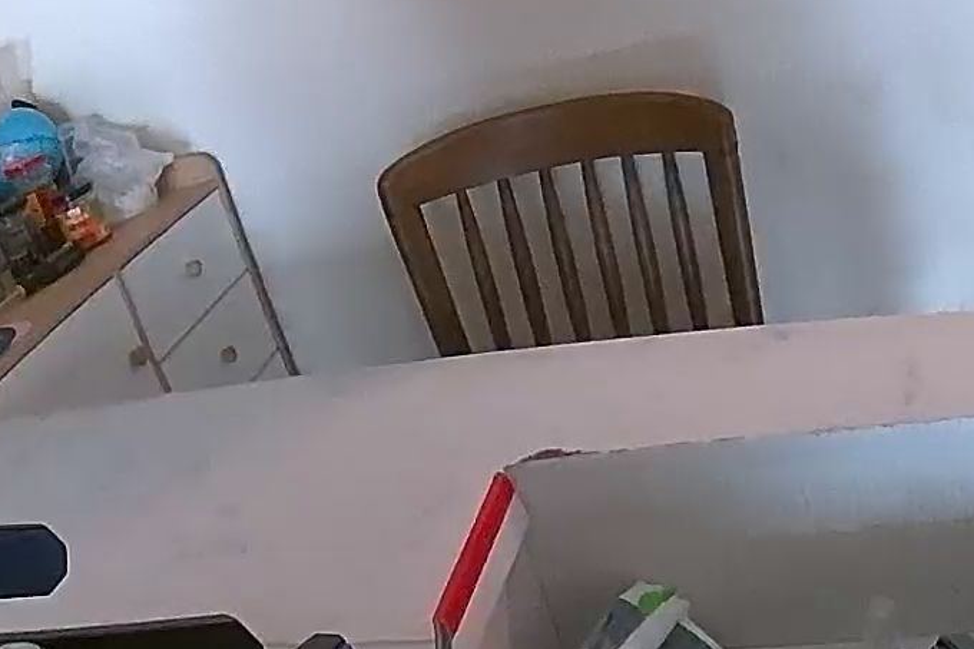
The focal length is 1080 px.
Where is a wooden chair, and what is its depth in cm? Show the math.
Pixel: (575, 221)
Edge pixels: (396, 243), (744, 202)
Apparent span = √((744 - 396)² + (243 - 202)²) = 350 px
True span ≈ 43.4 cm
Distance = focal length · true span / apparent span = 1080 · 43.4 / 350 = 133.9 cm
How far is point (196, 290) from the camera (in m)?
1.350
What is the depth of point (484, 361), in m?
0.762
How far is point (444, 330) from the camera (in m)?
1.369
